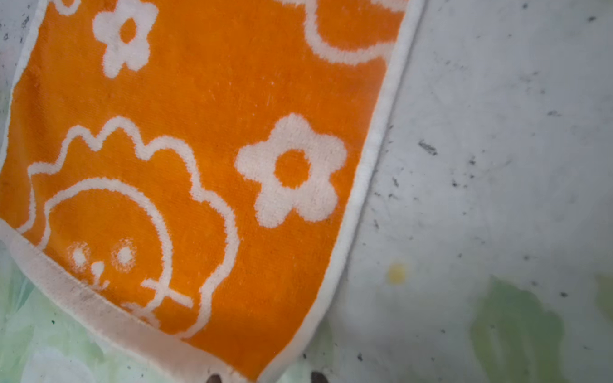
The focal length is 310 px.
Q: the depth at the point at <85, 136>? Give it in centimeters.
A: 17.6 centimeters or so.
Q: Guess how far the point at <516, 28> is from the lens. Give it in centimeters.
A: Somewhere near 13.0 centimeters.
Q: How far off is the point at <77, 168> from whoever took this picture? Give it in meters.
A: Close to 0.175 meters.
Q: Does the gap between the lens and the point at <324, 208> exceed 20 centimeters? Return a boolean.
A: false
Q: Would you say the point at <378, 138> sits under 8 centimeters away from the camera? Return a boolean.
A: false
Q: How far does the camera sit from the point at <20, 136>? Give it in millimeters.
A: 192 millimeters, roughly.
